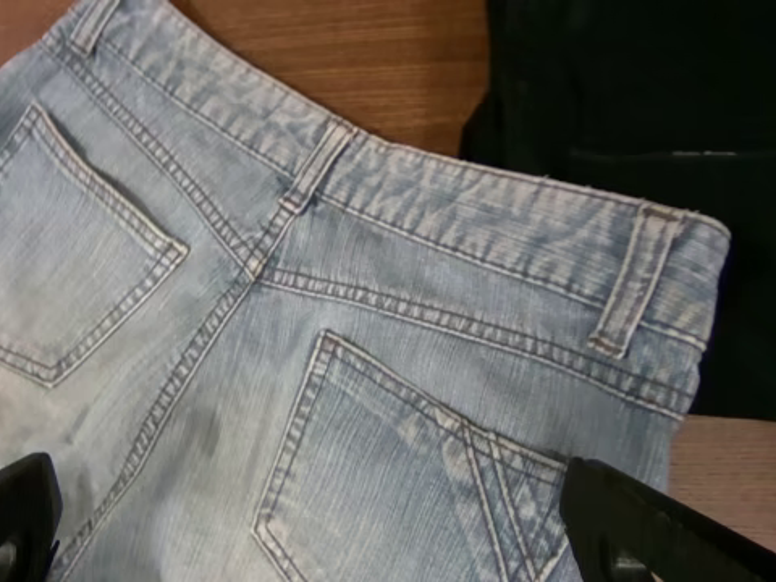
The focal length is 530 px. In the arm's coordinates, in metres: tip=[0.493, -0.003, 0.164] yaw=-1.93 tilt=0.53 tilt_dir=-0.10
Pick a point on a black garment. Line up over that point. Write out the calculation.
Black garment: pixel (618, 97)
Going straight down, the gripper lands at: (369, 390)
Error right in the picture ≈ 0.105 m
Error up in the picture ≈ 0.126 m
Picture right, in the arm's axes = (cos(yaw), sin(yaw)) = (cos(-1.93), sin(-1.93)) = (-0.352, -0.936)
Picture up, in the arm's axes = (-sin(yaw), cos(yaw)) = (0.936, -0.352)
Move = error right * picture right + error up * picture up = 0.105 * (-0.352, -0.936) + 0.126 * (0.936, -0.352) = (0.081, -0.143) m
Goal = tip + move = (0.493, -0.003) + (0.081, -0.143) = (0.574, -0.146) m
Distance to move = sqrt(0.081^2 + (-0.143)^2) = 0.164 m
Lined up before the move (within 0.02 m)? 0.164 >= 0.02, so no
